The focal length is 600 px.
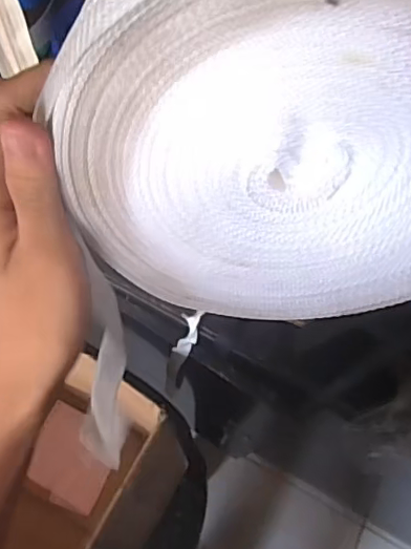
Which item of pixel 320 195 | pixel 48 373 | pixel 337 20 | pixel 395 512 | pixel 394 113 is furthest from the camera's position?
pixel 395 512

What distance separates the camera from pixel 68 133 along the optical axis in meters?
0.190

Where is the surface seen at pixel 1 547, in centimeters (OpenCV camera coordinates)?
(-10.5, 13.8, 31.1)

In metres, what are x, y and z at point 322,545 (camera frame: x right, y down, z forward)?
(0.248, 0.583, 1.412)

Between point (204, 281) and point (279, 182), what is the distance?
2.43 inches

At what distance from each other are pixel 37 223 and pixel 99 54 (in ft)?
0.224

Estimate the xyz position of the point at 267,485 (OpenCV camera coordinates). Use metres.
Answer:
(0.131, 0.460, 1.404)

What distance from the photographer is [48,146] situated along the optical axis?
193 millimetres

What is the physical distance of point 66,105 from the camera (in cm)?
18.2

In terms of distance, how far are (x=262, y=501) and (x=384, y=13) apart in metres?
1.362

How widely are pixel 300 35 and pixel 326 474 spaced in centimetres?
136.9

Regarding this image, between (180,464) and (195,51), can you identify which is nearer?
(195,51)

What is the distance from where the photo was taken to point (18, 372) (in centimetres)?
24.3

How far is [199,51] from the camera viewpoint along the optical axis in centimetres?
17.0

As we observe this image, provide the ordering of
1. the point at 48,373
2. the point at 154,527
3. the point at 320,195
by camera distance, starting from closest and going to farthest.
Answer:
the point at 320,195 → the point at 48,373 → the point at 154,527

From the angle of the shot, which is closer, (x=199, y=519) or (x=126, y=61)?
(x=126, y=61)

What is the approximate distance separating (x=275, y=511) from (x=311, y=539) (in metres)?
0.097

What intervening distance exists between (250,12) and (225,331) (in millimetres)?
667

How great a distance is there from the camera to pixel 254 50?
170 mm

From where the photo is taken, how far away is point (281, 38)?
0.167m

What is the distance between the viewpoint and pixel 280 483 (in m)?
1.404

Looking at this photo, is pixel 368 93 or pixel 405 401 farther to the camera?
pixel 405 401

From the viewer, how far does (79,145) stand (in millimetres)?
195
